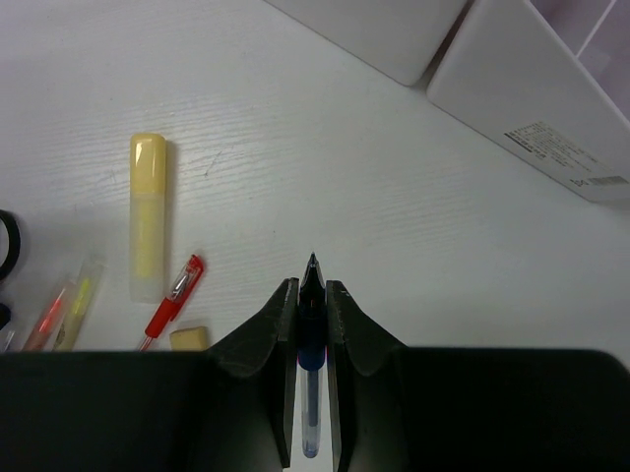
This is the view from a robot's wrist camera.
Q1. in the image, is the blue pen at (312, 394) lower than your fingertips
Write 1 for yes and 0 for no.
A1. 1

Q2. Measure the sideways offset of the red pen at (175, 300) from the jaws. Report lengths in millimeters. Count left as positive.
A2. 95

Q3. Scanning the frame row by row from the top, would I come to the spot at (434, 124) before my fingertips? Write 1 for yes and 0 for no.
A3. 1

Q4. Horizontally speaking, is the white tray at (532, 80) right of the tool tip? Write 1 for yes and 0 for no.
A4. 1

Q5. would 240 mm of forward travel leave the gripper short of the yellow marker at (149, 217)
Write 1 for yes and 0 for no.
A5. 0

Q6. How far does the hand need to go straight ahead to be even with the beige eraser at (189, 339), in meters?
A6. 0.037

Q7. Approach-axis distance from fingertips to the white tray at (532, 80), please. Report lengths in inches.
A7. 3.6

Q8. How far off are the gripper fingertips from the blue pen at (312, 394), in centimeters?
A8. 4.6

